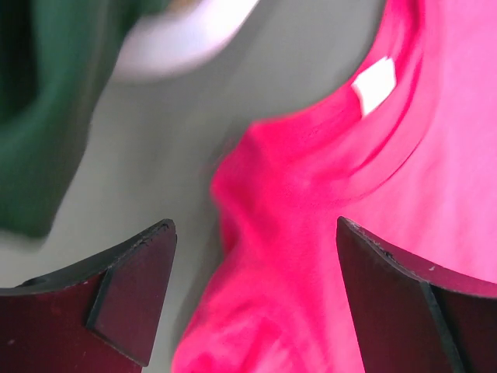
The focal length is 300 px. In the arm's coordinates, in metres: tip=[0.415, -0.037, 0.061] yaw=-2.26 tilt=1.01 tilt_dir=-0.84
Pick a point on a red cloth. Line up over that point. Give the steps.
Red cloth: at (406, 170)
Where the gripper would land: (243, 225)
Offset right in the image ~ 0.116 m
Offset up in the image ~ 0.037 m
Image right, in the arm's axes = (cos(yaw), sin(yaw)) = (cos(-2.26), sin(-2.26)) = (-0.636, -0.772)
Image up, in the arm's axes = (-sin(yaw), cos(yaw)) = (0.772, -0.636)
Move = offset right * image right + offset up * image up = 0.116 * (-0.636, -0.772) + 0.037 * (0.772, -0.636) = (-0.045, -0.113) m
Goal = tip + move = (0.415, -0.037) + (-0.045, -0.113) = (0.370, -0.150) m
Distance to move = sqrt((-0.045)**2 + (-0.113)**2) = 0.122 m
Lined up before moving (within 0.02 m)? 0.122 >= 0.02, so no
